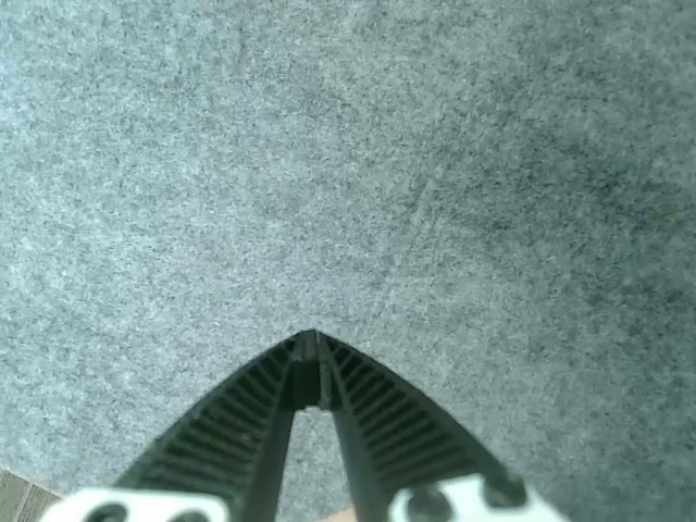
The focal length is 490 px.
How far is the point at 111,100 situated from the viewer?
244 mm

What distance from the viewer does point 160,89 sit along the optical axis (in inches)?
9.51

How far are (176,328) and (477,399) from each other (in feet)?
0.528

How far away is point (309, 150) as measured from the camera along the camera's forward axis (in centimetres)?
24.1

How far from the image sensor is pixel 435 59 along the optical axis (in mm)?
229

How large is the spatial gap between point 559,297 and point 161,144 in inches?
8.34

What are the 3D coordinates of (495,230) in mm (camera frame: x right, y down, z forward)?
(73, -16, 240)

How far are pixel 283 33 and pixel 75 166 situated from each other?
0.408 ft

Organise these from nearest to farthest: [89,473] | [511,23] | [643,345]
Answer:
[511,23]
[643,345]
[89,473]

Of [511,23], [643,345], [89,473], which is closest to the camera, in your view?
[511,23]

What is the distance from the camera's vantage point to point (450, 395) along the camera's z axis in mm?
252

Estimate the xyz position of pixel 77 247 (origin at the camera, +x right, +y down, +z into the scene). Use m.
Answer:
(-0.140, -0.008, 0.257)

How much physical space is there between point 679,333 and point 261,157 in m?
0.224

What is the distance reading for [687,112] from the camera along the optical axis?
0.741 ft

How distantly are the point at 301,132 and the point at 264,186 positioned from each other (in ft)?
0.106

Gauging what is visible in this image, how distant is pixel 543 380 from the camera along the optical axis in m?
0.249

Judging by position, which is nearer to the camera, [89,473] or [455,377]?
[455,377]

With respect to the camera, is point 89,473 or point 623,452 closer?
point 623,452

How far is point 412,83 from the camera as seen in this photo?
0.760 ft

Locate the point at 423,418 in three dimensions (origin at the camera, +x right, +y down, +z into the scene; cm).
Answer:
(1.5, 3.1, 9.7)

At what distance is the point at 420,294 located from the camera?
9.73 inches

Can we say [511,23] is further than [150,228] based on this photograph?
No

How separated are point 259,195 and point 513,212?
0.125 m
